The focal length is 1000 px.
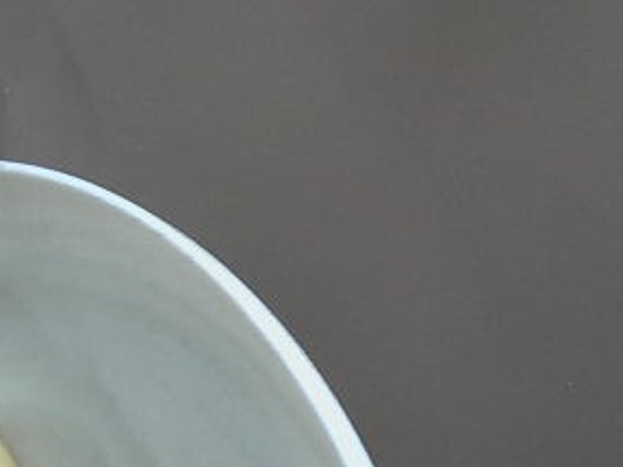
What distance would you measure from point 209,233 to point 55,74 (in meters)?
0.140

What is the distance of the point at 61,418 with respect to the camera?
198 mm

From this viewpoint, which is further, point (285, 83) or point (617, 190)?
point (285, 83)

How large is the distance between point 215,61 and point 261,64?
2.7cm

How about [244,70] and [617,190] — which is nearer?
[617,190]

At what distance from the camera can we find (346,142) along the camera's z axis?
42.9cm

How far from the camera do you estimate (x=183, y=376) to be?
0.571ft

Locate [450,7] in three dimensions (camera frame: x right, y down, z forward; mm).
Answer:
(57, -93, 408)

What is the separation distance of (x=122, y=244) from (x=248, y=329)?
0.098 feet

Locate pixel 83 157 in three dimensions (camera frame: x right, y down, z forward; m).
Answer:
(-0.116, -0.039, 0.515)

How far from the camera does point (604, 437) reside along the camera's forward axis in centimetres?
35.3

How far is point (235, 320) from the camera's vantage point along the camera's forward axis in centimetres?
16.0

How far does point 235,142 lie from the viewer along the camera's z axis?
46.2 centimetres

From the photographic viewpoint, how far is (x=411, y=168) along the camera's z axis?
1.343ft

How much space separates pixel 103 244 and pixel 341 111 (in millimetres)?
267

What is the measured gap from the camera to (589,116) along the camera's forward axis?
370mm

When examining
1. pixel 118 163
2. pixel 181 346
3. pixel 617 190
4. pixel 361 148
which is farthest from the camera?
pixel 118 163

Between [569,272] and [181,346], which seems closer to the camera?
[181,346]

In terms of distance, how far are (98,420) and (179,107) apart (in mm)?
307

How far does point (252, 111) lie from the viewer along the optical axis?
0.458 m

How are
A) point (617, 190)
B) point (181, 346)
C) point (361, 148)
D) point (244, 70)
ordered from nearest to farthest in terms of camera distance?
point (181, 346), point (617, 190), point (361, 148), point (244, 70)

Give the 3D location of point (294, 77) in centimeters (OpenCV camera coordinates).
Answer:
(-0.8, -7.0, 44.8)

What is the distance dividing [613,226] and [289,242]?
142mm
